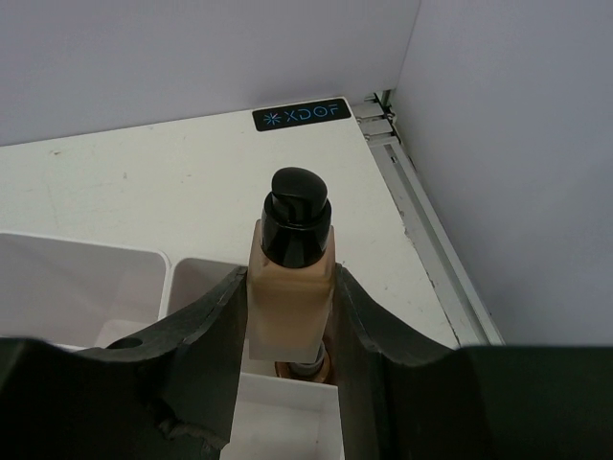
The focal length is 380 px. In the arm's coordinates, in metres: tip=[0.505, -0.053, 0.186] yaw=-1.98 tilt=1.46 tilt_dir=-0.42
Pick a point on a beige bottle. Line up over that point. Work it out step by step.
Beige bottle: at (289, 331)
Where the gripper would land: (290, 277)
Offset right in the image ≈ 0.000 m
Offset up in the image ≈ -0.017 m
Image right, in the arm's axes = (cos(yaw), sin(yaw)) = (cos(-1.98), sin(-1.98)) = (-0.398, -0.917)
Image up, in the arm's axes = (-sin(yaw), cos(yaw)) = (0.917, -0.398)
Move = offset right × image right + offset up × image up = 0.000 × (-0.398, -0.917) + (-0.017) × (0.917, -0.398) = (-0.016, 0.007) m
Goal = tip + move = (0.505, -0.053) + (-0.016, 0.007) = (0.489, -0.046) m
Distance to move = √((-0.016)² + 0.007²) = 0.017 m
Lined up before moving (within 0.02 m)? 0.017 < 0.02, so yes
